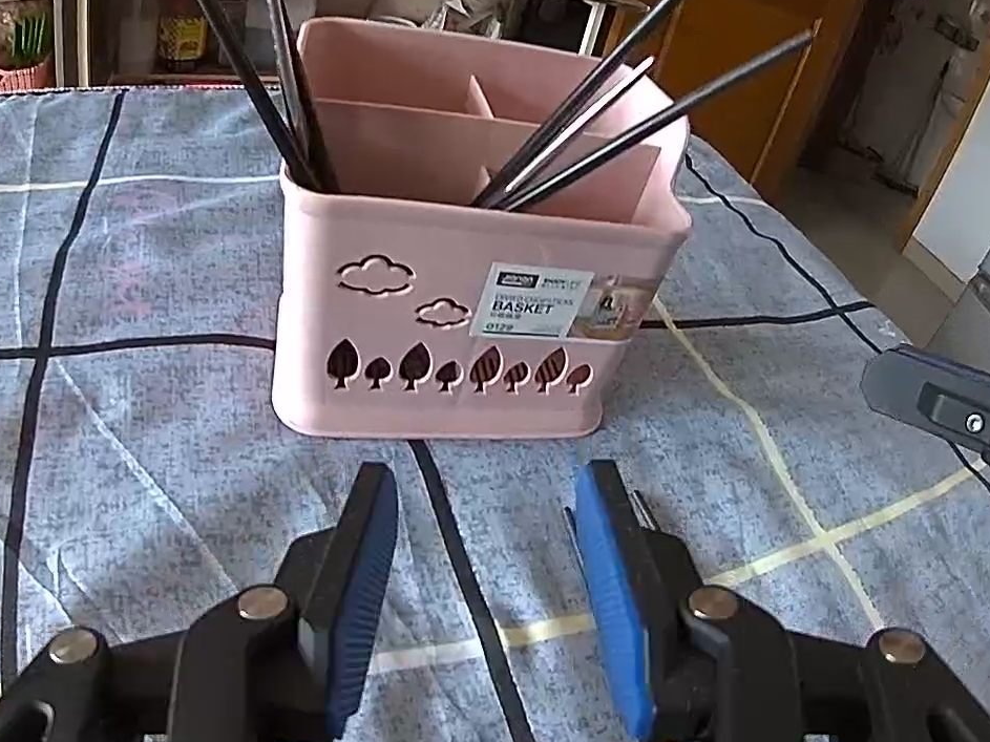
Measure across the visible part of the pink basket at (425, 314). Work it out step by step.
True span ≈ 16.9 cm
Edge pixels: (476, 437), (492, 42)
Span in pixels = √((492 − 476)² + (437 − 42)²) = 395 px
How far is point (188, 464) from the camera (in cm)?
22.0
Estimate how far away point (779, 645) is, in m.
0.067
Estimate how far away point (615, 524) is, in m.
0.099
